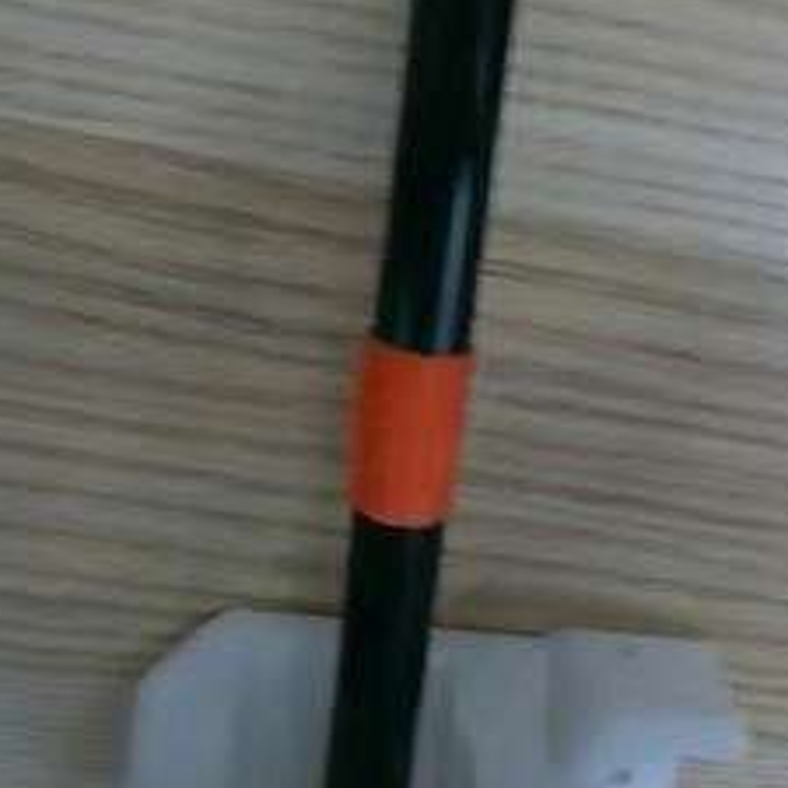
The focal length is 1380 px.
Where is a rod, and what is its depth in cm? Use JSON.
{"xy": [443, 173], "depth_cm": 15.0}
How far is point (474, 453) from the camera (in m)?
0.191
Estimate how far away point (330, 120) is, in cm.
16.7
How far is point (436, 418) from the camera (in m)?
0.157
